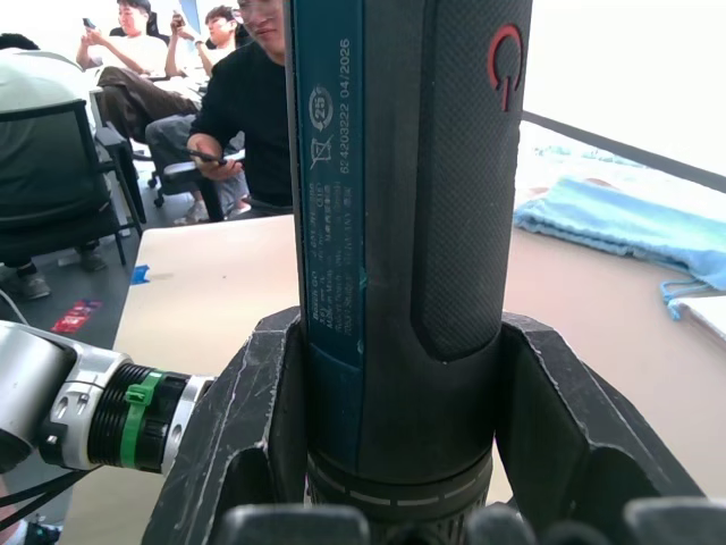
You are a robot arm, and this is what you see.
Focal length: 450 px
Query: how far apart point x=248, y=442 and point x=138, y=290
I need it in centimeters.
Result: Best guess: 50.7 centimeters.
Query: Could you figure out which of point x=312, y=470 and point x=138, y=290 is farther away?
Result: Point x=138, y=290 is deeper.
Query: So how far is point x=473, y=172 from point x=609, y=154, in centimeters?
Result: Roughly 102.9 centimeters.
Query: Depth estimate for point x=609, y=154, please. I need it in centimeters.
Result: Maybe 94.1 centimeters.
